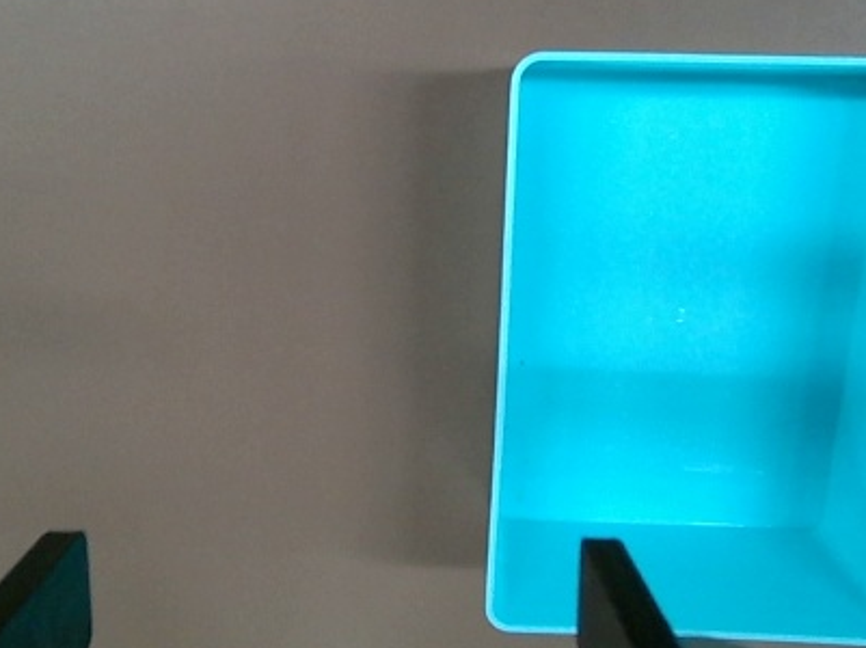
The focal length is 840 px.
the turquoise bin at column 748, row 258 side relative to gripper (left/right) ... Right.
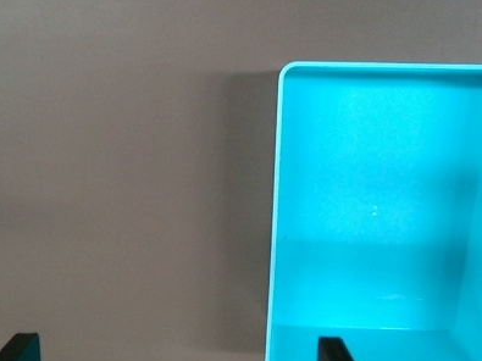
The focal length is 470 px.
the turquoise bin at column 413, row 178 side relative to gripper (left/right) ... Right.
